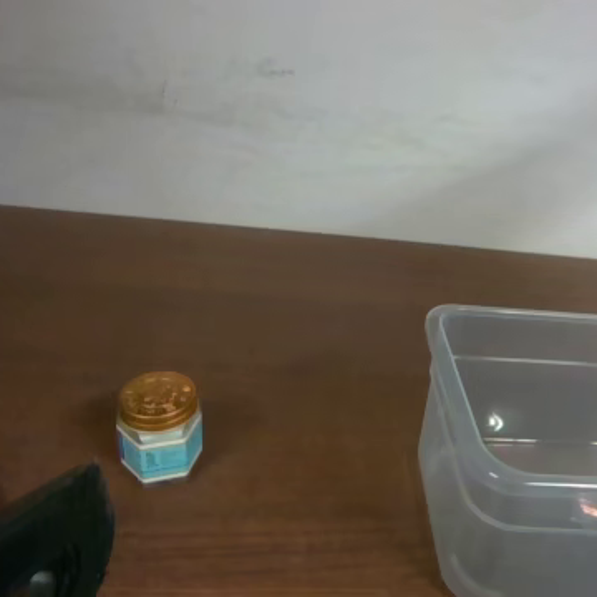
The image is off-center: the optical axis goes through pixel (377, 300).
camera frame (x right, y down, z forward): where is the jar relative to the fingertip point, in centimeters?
(-11.0, 2.5, 18.0)
